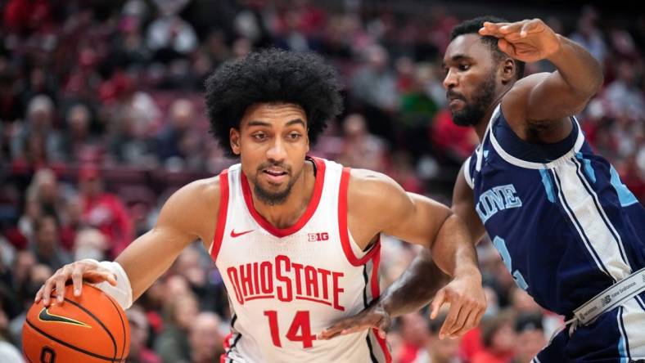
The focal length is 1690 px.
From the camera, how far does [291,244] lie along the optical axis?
29.5 feet

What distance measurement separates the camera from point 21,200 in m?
19.8

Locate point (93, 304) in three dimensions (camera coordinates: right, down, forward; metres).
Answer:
(-1.12, 0.60, 8.22)

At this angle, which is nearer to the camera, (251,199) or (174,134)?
(251,199)

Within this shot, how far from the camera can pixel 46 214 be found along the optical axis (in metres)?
18.7

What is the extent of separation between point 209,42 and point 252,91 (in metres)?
19.1

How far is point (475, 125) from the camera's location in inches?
353

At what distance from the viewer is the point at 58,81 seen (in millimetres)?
25441

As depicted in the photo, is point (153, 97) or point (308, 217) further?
point (153, 97)

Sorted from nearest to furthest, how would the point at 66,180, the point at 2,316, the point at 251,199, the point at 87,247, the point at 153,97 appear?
the point at 251,199 < the point at 2,316 < the point at 87,247 < the point at 66,180 < the point at 153,97

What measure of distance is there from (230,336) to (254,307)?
27.6 inches

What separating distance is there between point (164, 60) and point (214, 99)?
1829 cm

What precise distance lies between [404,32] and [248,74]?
2634cm

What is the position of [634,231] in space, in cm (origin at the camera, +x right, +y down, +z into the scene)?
(146, 24, 790)

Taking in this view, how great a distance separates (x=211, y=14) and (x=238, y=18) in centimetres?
70

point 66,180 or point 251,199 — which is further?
point 66,180

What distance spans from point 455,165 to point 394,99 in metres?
3.34

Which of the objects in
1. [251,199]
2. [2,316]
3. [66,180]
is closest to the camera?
[251,199]

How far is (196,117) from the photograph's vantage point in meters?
25.4

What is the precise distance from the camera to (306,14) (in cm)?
3293

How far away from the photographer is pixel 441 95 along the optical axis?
31.0 metres

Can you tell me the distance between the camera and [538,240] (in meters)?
7.98

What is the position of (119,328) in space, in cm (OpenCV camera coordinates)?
(-100, 72, 828)
